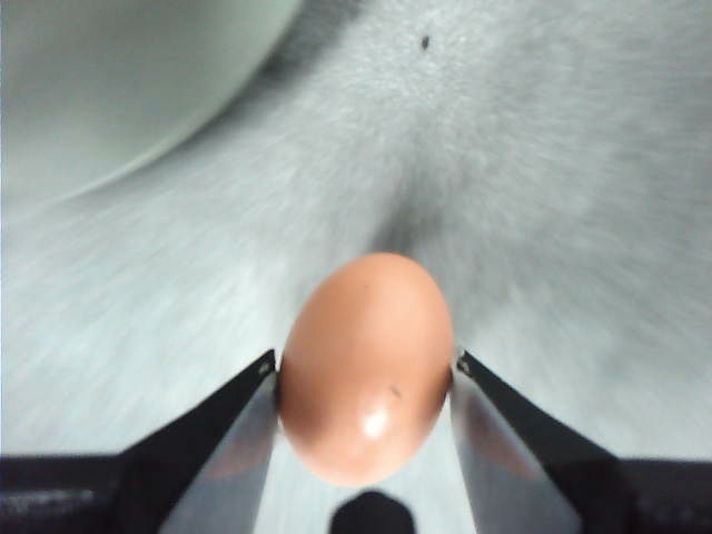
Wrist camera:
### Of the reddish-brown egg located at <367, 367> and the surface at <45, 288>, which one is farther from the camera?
The surface at <45, 288>

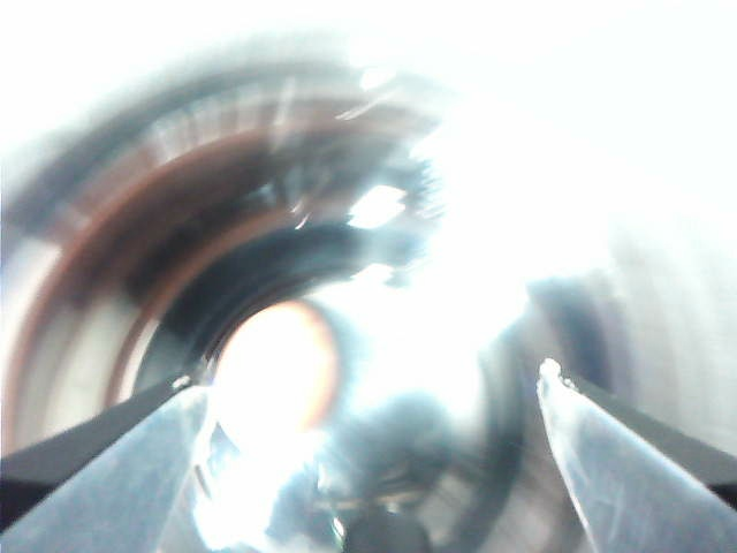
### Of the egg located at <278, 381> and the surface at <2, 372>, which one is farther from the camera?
The egg located at <278, 381>

